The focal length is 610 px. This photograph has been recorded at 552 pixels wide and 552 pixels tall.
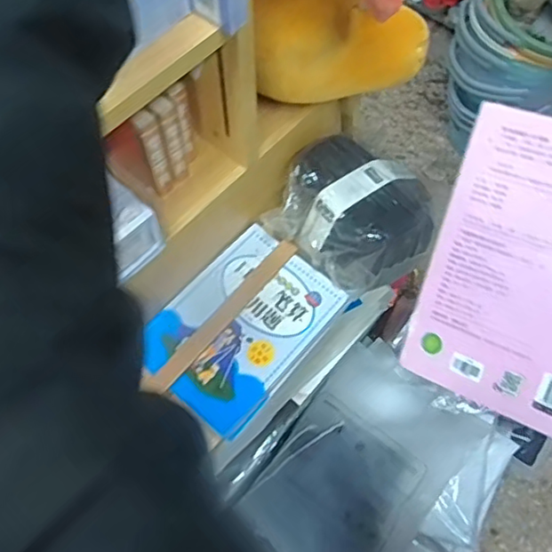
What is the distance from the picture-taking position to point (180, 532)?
18.9cm

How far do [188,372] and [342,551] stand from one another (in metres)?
0.43

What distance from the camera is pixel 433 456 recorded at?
1182 millimetres

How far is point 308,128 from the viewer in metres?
1.02

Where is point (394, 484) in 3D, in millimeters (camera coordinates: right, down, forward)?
(215, 375, 1102)

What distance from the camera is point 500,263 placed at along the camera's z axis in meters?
0.42

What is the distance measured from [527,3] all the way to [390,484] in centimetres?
125.0

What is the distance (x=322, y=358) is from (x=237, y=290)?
28.8cm

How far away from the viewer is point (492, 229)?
425 millimetres

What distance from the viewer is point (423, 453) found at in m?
1.18

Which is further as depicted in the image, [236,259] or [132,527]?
[236,259]

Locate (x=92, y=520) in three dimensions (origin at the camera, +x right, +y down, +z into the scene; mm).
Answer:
(-50, 67, 173)

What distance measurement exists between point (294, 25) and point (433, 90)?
1.44 metres

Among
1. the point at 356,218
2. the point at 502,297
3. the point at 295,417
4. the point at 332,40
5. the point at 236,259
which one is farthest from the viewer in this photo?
the point at 295,417

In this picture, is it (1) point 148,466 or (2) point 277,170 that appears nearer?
(1) point 148,466

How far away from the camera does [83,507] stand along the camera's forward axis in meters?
0.17

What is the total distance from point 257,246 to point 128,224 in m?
0.31

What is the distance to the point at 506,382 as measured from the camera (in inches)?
17.09

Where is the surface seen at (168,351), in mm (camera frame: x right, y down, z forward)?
(-165, 116, 951)

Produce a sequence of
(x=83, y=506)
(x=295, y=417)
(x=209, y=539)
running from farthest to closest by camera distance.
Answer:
(x=295, y=417), (x=209, y=539), (x=83, y=506)

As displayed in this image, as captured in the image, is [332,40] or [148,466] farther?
[332,40]

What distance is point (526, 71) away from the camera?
4.887 ft

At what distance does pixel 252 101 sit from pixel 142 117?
14.4 cm
